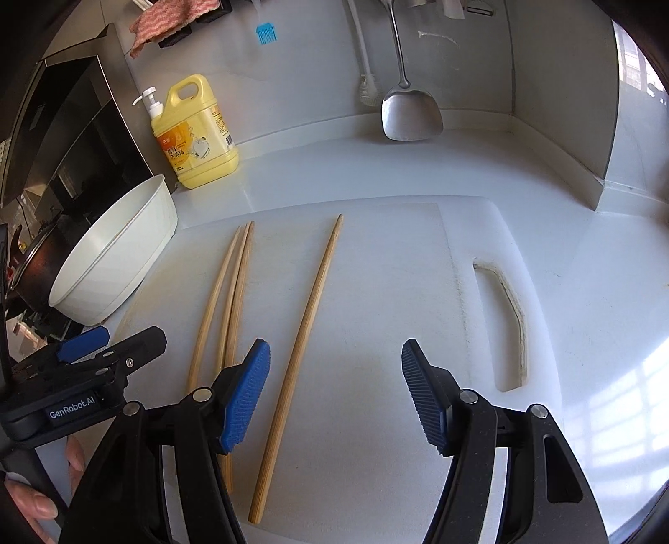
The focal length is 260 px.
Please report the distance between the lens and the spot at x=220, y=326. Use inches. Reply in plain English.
The z-distance from the camera to the spot at x=220, y=326 is 7.1 inches.
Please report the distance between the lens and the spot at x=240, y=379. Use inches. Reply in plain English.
The z-distance from the camera to the spot at x=240, y=379 is 3.3 inches.
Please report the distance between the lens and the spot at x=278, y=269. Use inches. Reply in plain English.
The z-distance from the camera to the spot at x=278, y=269 is 8.1 inches.
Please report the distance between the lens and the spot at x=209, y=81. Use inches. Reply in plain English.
The z-distance from the camera to the spot at x=209, y=81 is 13.1 inches.
